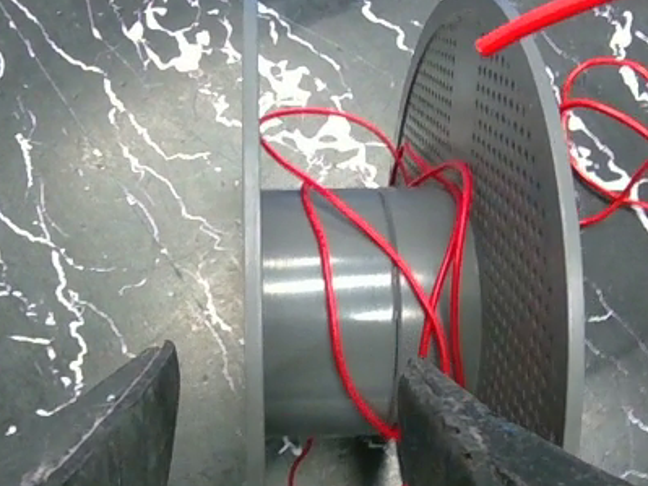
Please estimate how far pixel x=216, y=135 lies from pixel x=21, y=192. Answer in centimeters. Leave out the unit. 9.8
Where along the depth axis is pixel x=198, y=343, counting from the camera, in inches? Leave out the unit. 12.7
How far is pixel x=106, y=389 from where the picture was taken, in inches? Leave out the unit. 4.5
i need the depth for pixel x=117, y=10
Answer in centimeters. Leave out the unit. 35.8
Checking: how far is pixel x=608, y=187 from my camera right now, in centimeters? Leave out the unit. 35.9
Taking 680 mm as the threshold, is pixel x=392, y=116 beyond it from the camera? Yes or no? No
